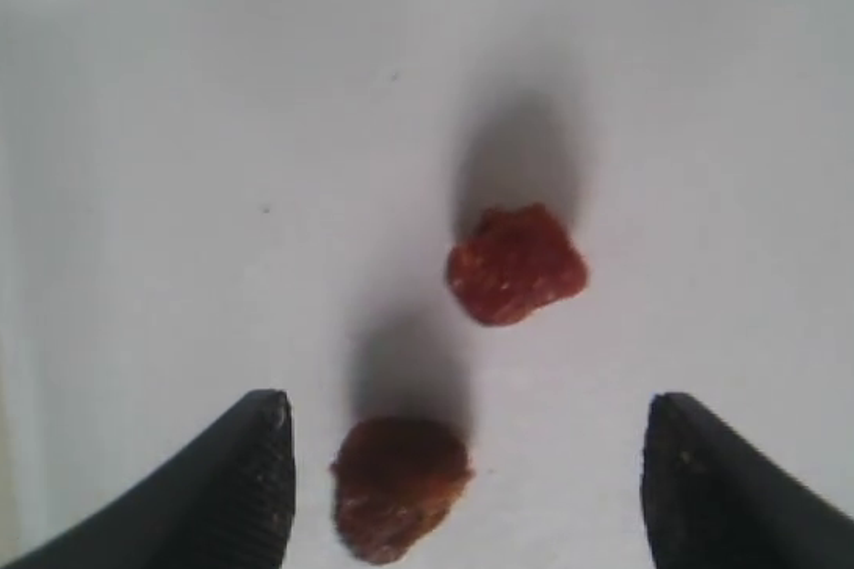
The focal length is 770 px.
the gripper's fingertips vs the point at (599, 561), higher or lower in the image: higher
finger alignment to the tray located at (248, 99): left by 1.7 inches, up by 1.7 inches
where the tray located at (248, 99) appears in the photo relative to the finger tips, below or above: above
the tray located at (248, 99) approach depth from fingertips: 2.2 inches
